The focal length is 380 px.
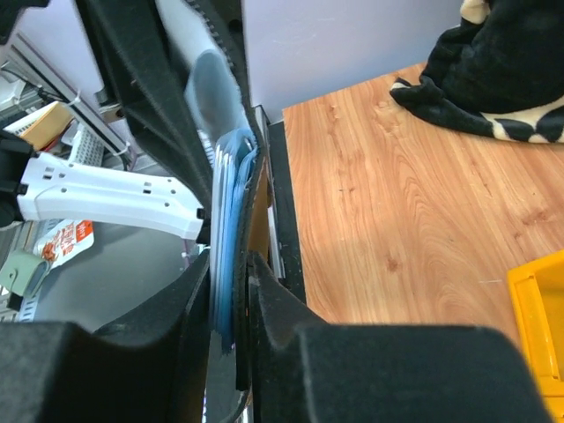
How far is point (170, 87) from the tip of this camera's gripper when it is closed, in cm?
7.6

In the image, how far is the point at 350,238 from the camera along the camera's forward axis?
1.729 ft

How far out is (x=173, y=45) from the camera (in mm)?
151

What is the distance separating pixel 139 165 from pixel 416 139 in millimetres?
523

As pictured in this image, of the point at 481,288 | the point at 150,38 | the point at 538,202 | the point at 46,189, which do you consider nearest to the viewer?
the point at 150,38

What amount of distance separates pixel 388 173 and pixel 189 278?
49.3 cm

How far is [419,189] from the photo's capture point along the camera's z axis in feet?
1.747

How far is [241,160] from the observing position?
0.380 feet

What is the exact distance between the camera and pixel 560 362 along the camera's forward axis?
38.7 centimetres

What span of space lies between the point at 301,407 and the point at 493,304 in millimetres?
467

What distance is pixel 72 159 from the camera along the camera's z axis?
662mm

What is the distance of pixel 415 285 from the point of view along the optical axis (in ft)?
1.537

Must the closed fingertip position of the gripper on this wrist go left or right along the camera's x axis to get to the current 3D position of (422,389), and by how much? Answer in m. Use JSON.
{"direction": "right", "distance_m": 0.031}

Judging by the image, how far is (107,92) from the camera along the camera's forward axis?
0.188 m

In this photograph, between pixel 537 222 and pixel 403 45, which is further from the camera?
pixel 403 45

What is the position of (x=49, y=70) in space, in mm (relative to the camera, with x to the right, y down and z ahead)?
(-385, -235, 591)

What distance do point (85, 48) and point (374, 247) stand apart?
0.546 meters

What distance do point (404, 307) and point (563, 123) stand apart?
289 mm

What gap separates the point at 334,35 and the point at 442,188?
12.02 inches

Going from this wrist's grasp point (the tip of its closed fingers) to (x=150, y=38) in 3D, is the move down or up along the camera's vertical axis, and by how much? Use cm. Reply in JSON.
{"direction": "up", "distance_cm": 8.8}

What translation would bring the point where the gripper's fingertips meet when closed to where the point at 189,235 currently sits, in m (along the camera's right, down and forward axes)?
(-0.090, 0.010, 0.291)

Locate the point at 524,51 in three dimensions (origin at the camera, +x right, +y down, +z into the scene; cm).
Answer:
(27.5, -18.2, 45.4)

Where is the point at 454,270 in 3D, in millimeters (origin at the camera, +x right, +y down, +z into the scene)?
(201, 70, 464)

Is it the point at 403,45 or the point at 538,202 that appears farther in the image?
the point at 403,45

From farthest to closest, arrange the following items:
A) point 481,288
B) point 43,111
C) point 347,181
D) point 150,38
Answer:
point 43,111 → point 347,181 → point 481,288 → point 150,38

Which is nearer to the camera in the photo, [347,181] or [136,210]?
[136,210]

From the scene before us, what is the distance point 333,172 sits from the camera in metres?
0.595
